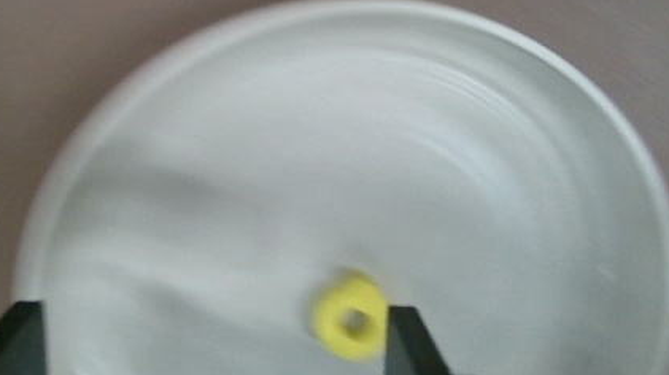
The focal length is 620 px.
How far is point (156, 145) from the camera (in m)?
0.183
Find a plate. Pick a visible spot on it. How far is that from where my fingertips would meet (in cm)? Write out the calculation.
Where the fingertips would meet: pixel (221, 323), depth ≈ 16.4 cm
Plate: pixel (404, 145), depth ≈ 19.4 cm
Ahead = object depth - fingertip depth = 19.4 - 16.4 = 3.0 cm
Right of the fingertips ≈ 5.6 cm
Down from the fingertips ≈ -4.5 cm
Distance = √(ahead² + right² + down²) = √(3.0² + 5.6² + (-4.5)²) = 7.8 cm
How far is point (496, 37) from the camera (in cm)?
16.8
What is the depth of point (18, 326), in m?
0.137
